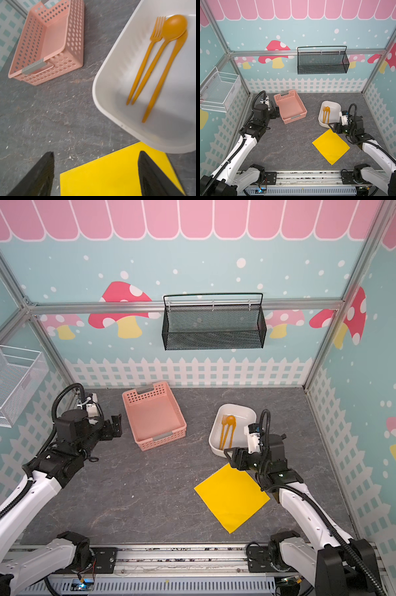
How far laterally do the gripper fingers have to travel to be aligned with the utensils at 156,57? right: 11.7 cm
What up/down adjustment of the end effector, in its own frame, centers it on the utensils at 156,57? up: 2.7 cm
